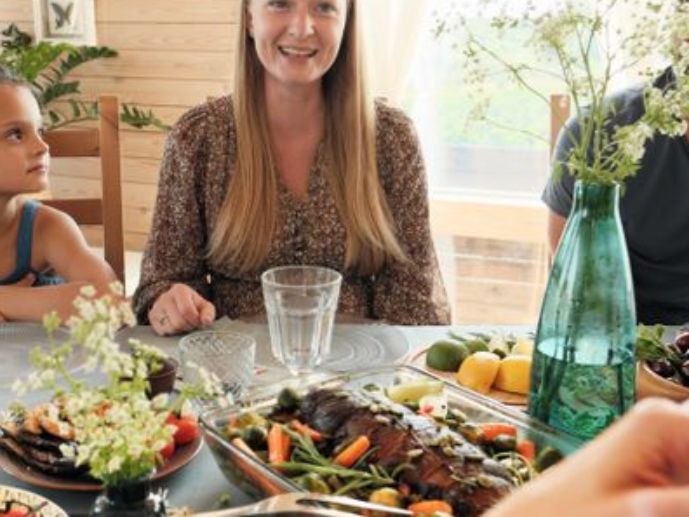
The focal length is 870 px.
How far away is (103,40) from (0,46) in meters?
0.59

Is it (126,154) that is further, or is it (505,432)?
(126,154)

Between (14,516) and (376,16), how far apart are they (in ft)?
9.78

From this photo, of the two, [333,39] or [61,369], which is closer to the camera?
[61,369]

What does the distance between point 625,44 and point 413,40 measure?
101 inches

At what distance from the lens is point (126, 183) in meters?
4.15

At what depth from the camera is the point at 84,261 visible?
84.8 inches

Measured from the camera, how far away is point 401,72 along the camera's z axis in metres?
3.56

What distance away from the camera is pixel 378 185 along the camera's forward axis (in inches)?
85.4

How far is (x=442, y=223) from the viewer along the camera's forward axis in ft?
12.5

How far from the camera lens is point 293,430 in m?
1.05

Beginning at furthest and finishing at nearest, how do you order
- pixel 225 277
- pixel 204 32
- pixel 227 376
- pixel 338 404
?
1. pixel 204 32
2. pixel 225 277
3. pixel 227 376
4. pixel 338 404

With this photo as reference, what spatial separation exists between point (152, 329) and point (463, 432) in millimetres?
778

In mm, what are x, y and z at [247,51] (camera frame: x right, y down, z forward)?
(-250, -535, 2227)

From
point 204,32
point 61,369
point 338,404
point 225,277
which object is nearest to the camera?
point 61,369

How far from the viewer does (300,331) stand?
4.15 ft

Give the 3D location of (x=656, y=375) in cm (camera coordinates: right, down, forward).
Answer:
(44, 16, 129)

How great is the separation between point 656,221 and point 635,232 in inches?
2.1

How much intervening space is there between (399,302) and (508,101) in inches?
72.7

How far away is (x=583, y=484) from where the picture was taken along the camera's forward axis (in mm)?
411

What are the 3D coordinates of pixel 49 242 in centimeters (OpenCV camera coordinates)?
(-76, -4, 219)

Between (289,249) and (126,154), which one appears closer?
(289,249)

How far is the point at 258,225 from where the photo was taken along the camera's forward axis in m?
2.05
